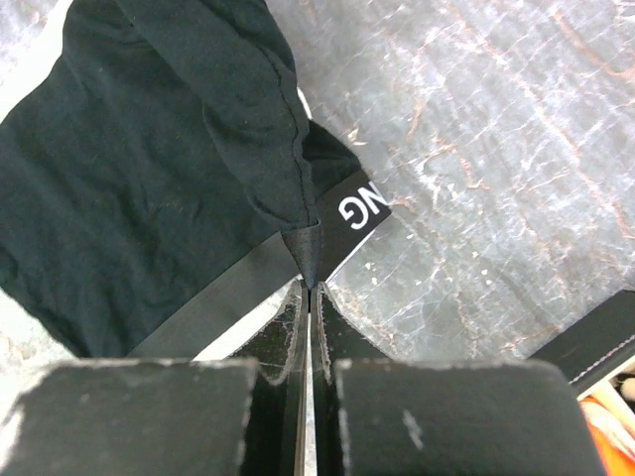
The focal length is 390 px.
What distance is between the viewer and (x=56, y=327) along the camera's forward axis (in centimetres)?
24.5

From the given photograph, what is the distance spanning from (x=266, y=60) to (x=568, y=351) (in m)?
0.241

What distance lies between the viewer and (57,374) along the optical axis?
3.4 centimetres

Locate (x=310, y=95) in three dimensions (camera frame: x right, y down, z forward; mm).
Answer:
(-4, -92, 250)

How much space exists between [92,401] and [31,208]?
0.877ft

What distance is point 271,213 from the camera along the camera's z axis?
0.466ft

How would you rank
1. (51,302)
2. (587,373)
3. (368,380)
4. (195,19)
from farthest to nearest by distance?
(51,302), (587,373), (195,19), (368,380)

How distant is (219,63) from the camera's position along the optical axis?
0.156 meters

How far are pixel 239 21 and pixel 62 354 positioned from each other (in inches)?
8.95

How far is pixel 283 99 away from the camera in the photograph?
0.501 ft

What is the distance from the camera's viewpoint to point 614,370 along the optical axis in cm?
21.0

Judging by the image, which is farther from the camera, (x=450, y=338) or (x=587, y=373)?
(x=450, y=338)

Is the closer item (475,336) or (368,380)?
(368,380)

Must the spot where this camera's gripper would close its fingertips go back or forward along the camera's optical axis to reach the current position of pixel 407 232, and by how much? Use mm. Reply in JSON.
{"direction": "forward", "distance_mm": 104}

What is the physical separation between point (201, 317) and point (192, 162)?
3.93 inches

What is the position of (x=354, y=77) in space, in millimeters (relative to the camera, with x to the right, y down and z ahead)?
(25, -104, 251)

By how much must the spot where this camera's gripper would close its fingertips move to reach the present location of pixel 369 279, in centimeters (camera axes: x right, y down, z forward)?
(3.7, 0.5, 10.4)

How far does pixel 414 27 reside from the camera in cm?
25.2

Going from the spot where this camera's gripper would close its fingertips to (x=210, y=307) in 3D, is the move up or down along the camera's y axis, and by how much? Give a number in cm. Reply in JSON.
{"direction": "down", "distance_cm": 2.4}

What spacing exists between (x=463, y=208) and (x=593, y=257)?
9.5 centimetres

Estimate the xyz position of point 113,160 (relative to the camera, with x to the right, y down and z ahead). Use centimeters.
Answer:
(-12.9, -5.0, 24.6)

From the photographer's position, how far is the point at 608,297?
0.259 metres

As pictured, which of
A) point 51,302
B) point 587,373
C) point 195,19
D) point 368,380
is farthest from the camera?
point 51,302

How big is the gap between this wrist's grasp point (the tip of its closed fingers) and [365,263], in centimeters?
10.9

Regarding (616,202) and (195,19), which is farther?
(616,202)

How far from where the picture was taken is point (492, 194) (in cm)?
25.5

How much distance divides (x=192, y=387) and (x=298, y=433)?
33 mm
